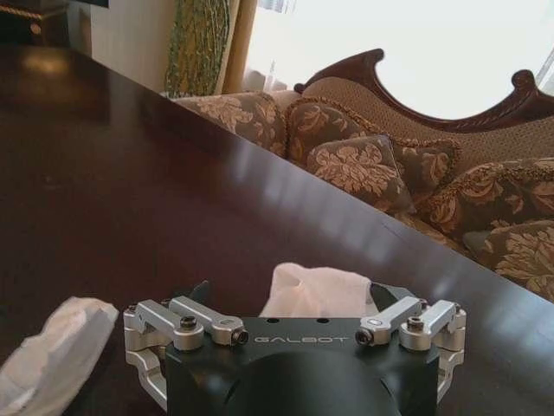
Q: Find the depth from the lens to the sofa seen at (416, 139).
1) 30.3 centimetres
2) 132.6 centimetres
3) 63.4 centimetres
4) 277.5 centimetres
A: 2
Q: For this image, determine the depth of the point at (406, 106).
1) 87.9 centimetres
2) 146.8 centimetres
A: 2
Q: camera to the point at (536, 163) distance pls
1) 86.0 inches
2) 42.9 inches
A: 2
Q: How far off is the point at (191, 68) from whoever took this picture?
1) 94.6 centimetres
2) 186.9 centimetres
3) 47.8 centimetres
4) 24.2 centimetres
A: 2
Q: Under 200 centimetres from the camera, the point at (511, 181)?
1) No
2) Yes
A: 2
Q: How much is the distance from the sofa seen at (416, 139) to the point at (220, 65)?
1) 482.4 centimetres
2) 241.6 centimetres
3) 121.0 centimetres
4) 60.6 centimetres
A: 3
